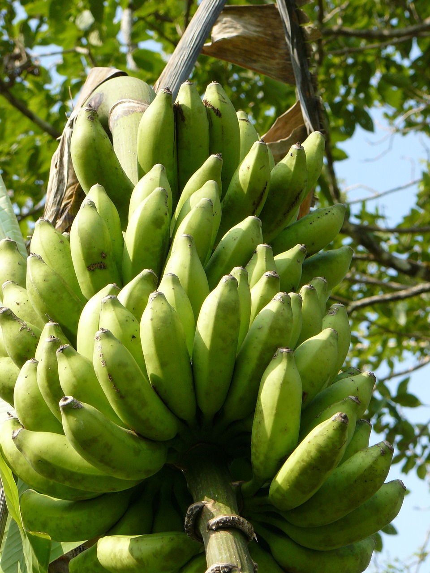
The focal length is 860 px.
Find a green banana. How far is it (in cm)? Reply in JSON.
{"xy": [215, 347], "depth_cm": 70.7}
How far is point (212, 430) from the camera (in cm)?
75.2
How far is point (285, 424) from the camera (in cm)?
68.7
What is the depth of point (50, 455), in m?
0.688
